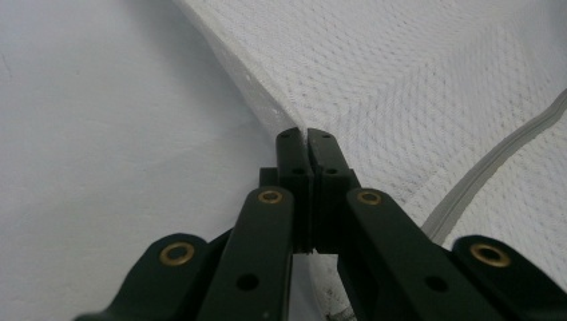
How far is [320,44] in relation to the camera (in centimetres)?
15.3

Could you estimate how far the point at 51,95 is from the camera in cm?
10.2

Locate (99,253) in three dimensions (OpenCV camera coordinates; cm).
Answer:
(-5.9, 3.0, 9.2)

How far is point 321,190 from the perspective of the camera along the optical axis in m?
0.082

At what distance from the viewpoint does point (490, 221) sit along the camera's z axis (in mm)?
154

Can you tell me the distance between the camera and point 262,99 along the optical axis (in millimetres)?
117

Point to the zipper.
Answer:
[494, 166]

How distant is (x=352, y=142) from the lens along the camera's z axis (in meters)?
0.134

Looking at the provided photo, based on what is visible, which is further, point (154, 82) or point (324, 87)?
point (324, 87)

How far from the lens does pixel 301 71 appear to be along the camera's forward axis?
5.63 inches

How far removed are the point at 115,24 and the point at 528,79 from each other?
0.264 meters

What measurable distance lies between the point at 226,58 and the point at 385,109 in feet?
0.285

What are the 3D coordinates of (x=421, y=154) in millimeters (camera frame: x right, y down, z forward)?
(73, -3, 152)

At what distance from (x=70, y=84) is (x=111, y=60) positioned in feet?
0.057

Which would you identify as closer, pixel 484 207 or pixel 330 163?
pixel 330 163

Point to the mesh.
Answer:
[413,80]

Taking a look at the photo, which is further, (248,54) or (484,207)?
(484,207)

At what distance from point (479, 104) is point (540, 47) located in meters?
0.106

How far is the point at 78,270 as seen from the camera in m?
0.089
